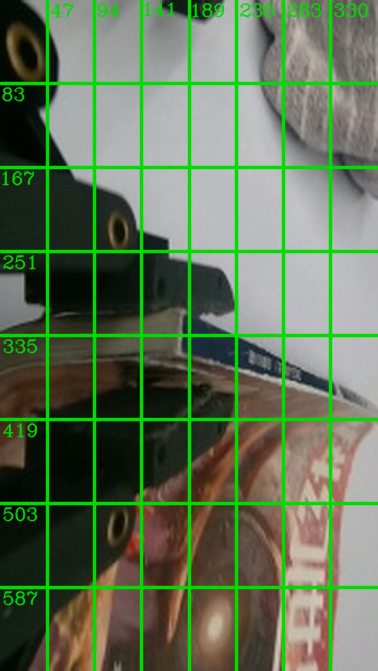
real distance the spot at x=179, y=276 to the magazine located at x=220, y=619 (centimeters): 19
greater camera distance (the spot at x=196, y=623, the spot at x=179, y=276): spot at x=196, y=623
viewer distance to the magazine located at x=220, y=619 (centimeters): 21
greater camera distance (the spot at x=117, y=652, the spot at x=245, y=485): spot at x=245, y=485
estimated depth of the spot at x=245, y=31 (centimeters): 23
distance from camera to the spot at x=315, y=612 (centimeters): 27
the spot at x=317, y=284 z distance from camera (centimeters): 28
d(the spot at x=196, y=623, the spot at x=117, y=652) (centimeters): 4
